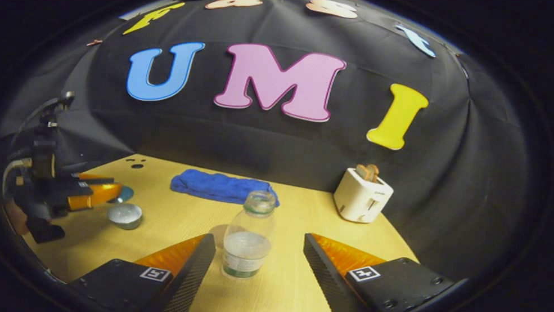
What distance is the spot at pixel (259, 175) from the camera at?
682 mm
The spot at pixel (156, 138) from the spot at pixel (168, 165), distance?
145 mm
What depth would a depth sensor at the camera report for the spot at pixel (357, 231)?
469 mm
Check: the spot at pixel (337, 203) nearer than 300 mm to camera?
no
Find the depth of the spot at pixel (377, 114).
506 mm
